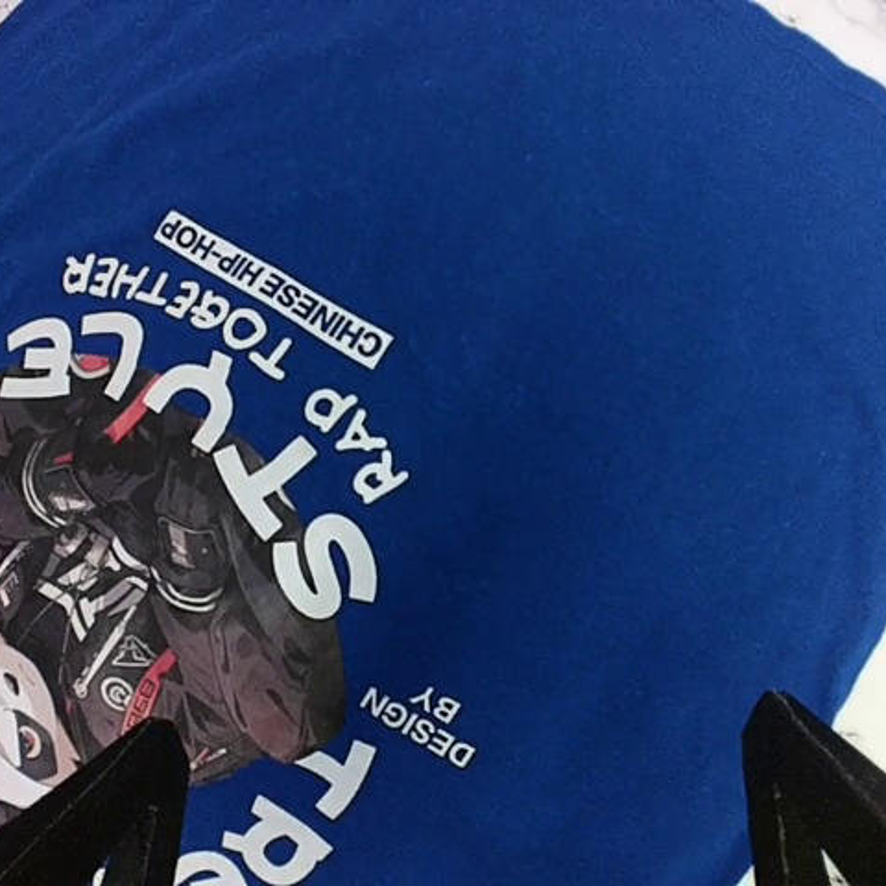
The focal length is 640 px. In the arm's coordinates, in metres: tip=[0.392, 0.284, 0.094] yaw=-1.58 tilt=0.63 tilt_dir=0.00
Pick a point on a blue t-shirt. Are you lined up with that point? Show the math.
Blue t-shirt: pixel (421, 401)
Spot straight below the gripper: (452, 673)
Error right in the image ≈ -0.008 m
Error up in the image ≈ 0.078 m
Image right, in the arm's axes = (cos(yaw), sin(yaw)) = (cos(-1.58), sin(-1.58)) = (-0.009, -1.000)
Image up, in the arm's axes = (-sin(yaw), cos(yaw)) = (1.000, -0.009)
Move = error right × image right + error up × image up = -0.008 × (-0.009, -1.000) + 0.078 × (1.000, -0.009) = (0.078, 0.007) m
Goal = tip + move = (0.392, 0.284) + (0.078, 0.007) = (0.470, 0.291) m
Length of the move = √(0.078² + 0.007²) = 0.078 m
Lined up (within 0.02 m)? 0.078 ≥ 0.02, so no
